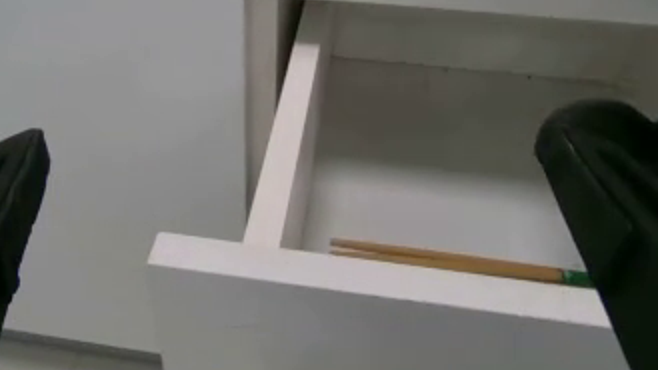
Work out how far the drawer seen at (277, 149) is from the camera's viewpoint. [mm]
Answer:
380
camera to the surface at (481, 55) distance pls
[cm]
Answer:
65.7
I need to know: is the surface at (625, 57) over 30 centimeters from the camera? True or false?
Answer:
true
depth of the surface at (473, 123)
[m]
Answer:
0.602
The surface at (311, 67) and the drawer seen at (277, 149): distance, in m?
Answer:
0.081
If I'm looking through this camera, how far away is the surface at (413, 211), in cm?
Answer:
52.2
